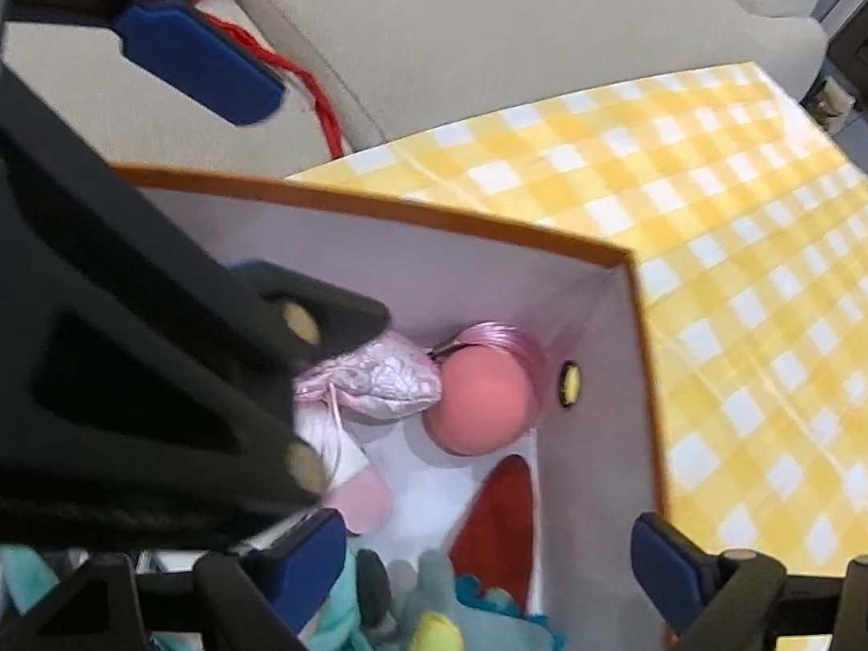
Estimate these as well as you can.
the round pink sponge ball at column 484, row 409 width	0.044 meters
the round pink sponge ball at column 484, row 409 depth estimate	0.261 meters
